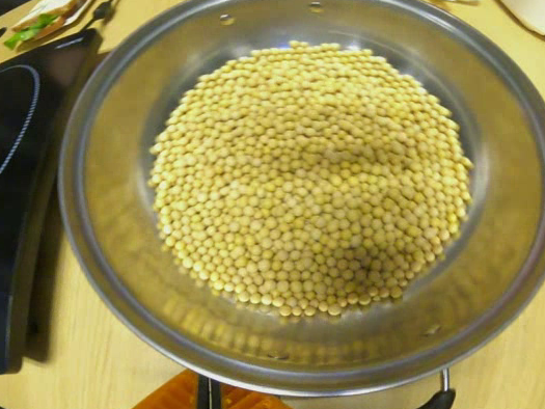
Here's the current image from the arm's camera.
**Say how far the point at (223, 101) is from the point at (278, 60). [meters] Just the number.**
0.056

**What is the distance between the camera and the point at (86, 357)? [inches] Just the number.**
7.0

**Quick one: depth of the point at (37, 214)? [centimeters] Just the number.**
17.8

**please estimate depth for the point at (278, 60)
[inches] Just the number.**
8.8

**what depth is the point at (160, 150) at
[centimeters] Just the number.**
20.7

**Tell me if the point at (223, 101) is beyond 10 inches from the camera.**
no

